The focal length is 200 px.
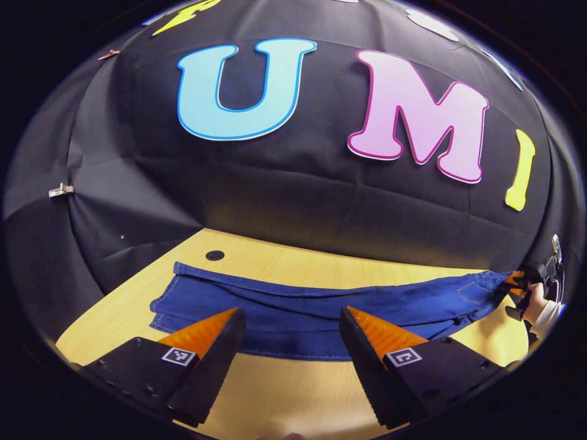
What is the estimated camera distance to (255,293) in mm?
370

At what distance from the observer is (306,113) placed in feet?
1.086

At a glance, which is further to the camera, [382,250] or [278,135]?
[382,250]

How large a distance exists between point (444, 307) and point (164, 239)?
2.881 ft

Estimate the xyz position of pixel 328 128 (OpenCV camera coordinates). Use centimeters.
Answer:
(6.8, -20.4, 34.3)

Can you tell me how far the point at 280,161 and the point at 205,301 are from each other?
366 millimetres

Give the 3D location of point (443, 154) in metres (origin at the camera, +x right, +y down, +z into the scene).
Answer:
(0.331, -0.166, 0.316)

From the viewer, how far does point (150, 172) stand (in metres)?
0.457

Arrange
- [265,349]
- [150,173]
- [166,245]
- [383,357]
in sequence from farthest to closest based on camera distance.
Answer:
[166,245] → [150,173] → [265,349] → [383,357]

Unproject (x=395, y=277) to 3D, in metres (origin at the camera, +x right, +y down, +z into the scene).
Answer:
(0.286, 0.182, 0.472)

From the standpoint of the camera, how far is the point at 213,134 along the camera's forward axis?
0.374 meters

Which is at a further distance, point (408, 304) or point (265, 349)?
point (408, 304)

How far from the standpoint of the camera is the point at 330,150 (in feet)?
1.204

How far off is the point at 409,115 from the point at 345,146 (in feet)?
0.541

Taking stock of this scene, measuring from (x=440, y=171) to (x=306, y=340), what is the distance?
1.590 ft

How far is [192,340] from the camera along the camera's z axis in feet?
0.285

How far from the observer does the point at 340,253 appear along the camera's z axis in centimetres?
56.1

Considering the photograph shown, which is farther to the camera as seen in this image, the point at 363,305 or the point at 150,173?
the point at 150,173

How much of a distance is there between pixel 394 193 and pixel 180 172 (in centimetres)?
53.6

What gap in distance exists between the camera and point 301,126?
0.347 meters

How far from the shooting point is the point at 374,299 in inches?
14.59

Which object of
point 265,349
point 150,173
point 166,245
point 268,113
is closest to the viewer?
point 265,349

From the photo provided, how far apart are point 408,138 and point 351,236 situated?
0.314 meters
